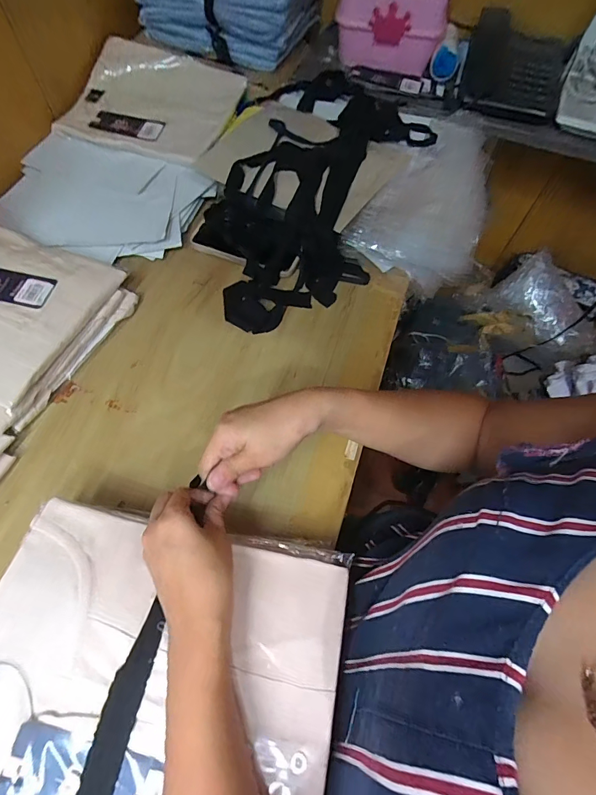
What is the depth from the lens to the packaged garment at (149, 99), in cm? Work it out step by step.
Edges: (52, 129), (246, 83)
True span across the view ≈ 32.2 cm
Apparent span = sqrt((246 - 52)^2 + (129 - 83)^2) = 199 px
Focal length ≈ 390 px
Distance = focal length * true span / apparent span = 390 * 32.2 / 199 = 63.1 cm
